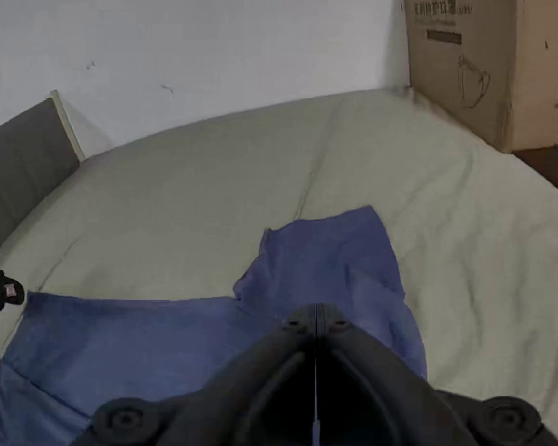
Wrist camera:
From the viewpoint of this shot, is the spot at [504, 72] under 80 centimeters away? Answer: yes
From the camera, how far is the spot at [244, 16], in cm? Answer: around 76.9 centimeters
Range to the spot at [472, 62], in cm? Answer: around 43.1 centimeters
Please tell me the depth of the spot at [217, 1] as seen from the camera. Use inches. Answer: around 28.9 inches
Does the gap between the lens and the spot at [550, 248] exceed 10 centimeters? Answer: yes
